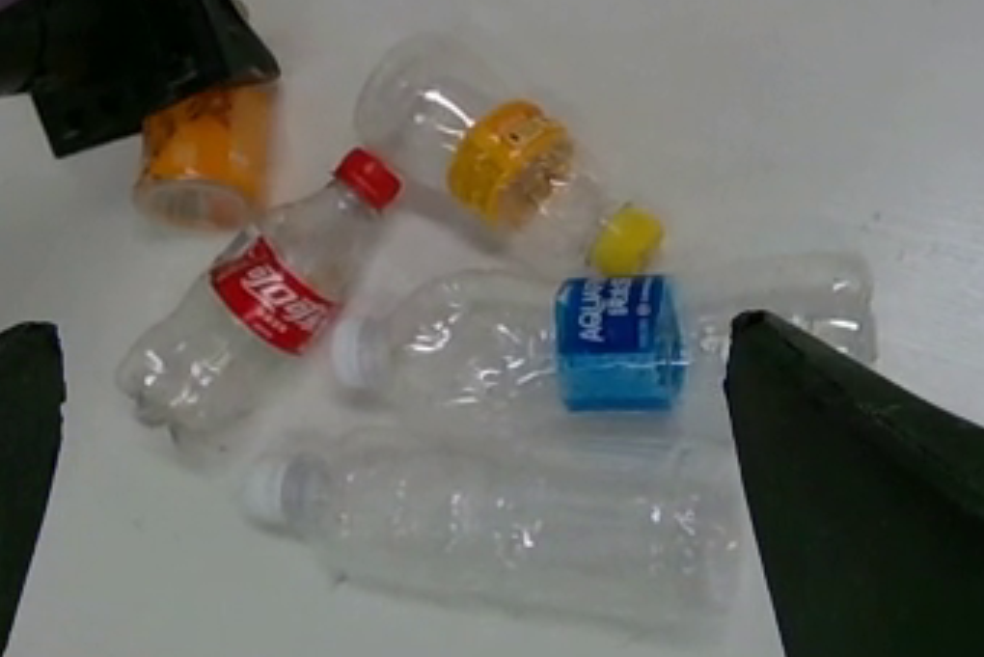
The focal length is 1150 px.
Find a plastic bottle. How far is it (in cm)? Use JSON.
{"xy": [612, 531], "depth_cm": 47.4}
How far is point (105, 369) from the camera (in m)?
0.588
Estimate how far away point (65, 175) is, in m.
0.639
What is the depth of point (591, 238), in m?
0.514
